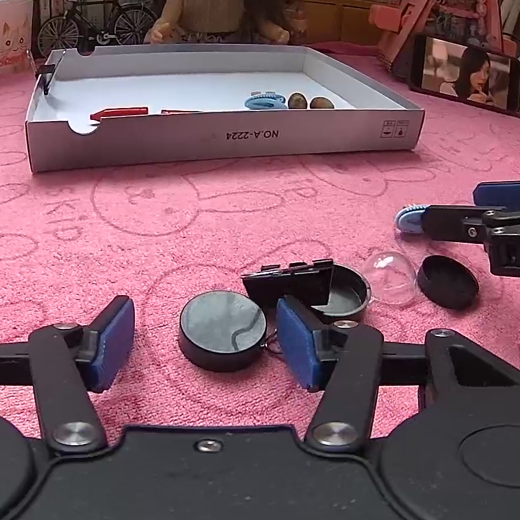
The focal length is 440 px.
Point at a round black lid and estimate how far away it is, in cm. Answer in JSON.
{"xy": [222, 329], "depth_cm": 15.8}
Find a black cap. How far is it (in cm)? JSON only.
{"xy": [447, 282], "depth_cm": 19.9}
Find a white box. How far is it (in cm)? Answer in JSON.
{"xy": [224, 136], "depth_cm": 29.3}
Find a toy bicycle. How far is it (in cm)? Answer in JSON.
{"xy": [99, 24], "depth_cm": 58.0}
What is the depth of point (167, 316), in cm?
17.9
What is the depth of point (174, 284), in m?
0.196
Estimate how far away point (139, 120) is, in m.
0.272
